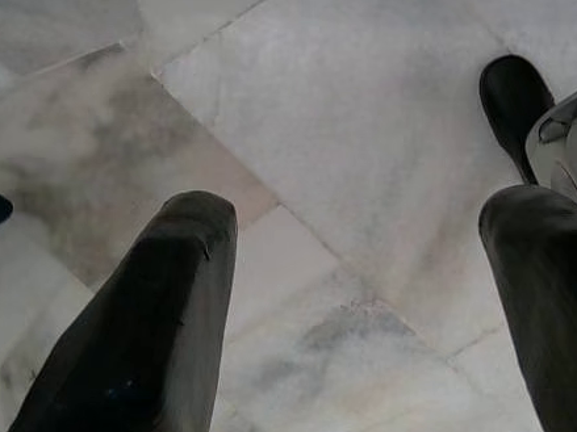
Which of the surface at 120,271 and the surface at 402,416 is at the greater distance from the camera? Answer: the surface at 402,416
Is the surface at 434,166 nearer to the camera than the surface at 13,95, or the other way round? Answer: the surface at 434,166
Please tell me the depth of the surface at 481,365 as seen from the camera. In centimeters, please. Answer: about 67.8 centimeters
How far back from the lens is the surface at 412,172? In centimeters, please. Answer: about 62.3 centimeters
distance camera the surface at 346,183
In centimeters, please. Answer: about 64.4 centimeters
